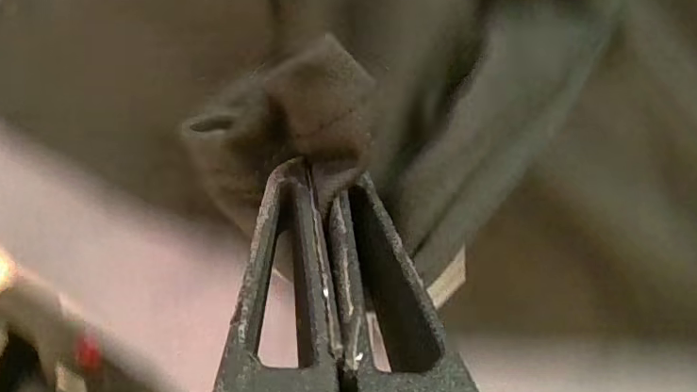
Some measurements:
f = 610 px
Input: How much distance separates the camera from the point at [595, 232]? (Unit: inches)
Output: 10.4 in.
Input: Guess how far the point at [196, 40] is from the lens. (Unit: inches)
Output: 11.8 in.
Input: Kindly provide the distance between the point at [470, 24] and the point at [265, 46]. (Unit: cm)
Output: 9.8 cm.
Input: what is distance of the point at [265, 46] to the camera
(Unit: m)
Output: 0.298 m.
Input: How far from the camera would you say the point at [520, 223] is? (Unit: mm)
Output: 270 mm.
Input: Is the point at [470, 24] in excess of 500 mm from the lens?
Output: Nope.
